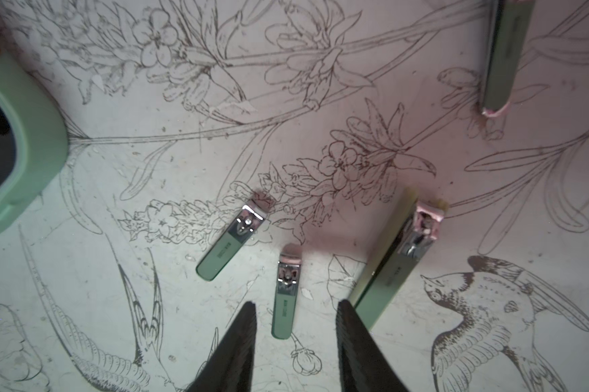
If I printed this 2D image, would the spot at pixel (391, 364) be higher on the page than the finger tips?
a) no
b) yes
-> a
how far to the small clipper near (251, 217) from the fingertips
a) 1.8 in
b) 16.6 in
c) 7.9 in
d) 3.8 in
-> a
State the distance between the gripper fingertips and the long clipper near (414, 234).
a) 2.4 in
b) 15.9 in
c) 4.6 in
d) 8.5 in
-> a
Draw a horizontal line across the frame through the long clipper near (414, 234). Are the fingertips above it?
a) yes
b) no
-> b
